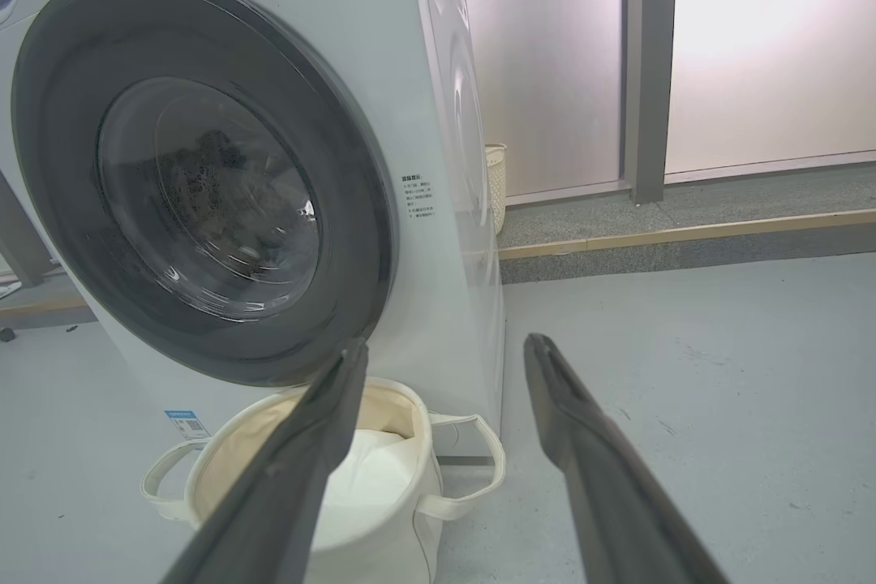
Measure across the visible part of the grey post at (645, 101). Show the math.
True size ≈ 11.6 cm
Edge pixels: (624, 101), (669, 101)
Size in the image = 669 − 624 = 45 px
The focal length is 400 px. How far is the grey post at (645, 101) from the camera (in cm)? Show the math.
Distance = focal length × true size ÷ size in the image = 400 × 11.6 ÷ 45 = 103.1 cm
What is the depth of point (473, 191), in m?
0.595
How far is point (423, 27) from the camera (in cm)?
36.4
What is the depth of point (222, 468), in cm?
52.6
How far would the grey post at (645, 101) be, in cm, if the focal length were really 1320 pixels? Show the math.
Distance = focal length × true size ÷ size in the image = 1320 × 11.6 ÷ 45 = 340.3 cm
